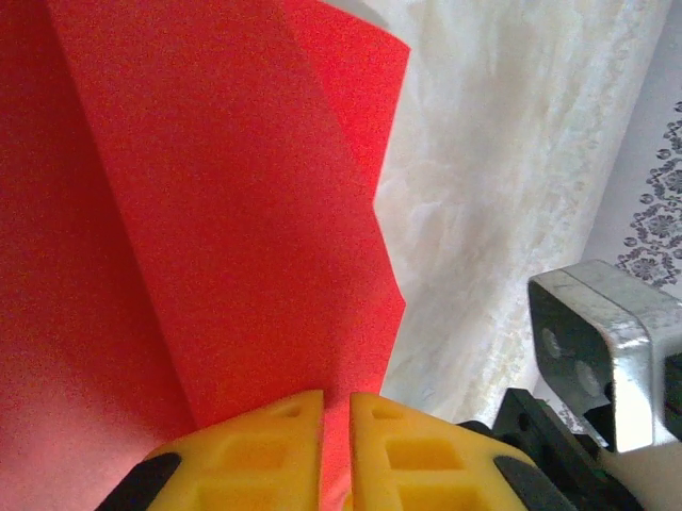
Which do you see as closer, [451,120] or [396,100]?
[396,100]

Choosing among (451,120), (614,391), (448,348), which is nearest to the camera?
(614,391)

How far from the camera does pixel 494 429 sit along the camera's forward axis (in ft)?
0.55

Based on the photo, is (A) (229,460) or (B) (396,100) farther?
(B) (396,100)

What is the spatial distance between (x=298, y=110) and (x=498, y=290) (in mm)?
208

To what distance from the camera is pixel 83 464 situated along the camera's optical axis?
0.07 meters

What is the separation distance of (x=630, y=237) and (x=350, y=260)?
0.61 meters

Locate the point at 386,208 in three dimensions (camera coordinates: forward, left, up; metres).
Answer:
(0.119, -0.015, 0.014)

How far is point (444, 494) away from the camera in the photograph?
0.06 metres

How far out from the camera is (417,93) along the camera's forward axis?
113 millimetres

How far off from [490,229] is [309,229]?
5.63 inches

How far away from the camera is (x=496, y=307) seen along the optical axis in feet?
0.85

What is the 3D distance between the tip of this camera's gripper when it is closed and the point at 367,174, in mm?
56

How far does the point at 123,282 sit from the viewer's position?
2.44 inches

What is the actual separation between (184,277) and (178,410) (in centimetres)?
2.6

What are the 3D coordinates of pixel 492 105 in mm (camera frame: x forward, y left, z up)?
(157, -60, 58)

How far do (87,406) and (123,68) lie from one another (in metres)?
0.05

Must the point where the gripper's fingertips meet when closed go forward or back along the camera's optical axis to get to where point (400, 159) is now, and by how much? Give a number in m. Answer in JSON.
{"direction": "forward", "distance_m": 0.023}

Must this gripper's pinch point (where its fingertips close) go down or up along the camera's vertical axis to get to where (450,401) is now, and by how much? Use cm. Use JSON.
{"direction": "down", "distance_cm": 4.8}

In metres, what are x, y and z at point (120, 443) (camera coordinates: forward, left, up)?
(0.069, 0.035, -0.031)

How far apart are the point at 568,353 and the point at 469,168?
0.07 m

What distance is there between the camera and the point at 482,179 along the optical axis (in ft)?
0.56

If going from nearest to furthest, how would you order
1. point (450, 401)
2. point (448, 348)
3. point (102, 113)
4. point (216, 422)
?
1. point (102, 113)
2. point (216, 422)
3. point (448, 348)
4. point (450, 401)

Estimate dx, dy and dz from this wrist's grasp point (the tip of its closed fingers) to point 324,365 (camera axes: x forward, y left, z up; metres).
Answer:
(0.003, 0.003, 0.010)

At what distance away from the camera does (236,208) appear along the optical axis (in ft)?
0.23

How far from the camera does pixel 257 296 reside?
80 millimetres

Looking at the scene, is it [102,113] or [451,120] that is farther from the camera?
[451,120]
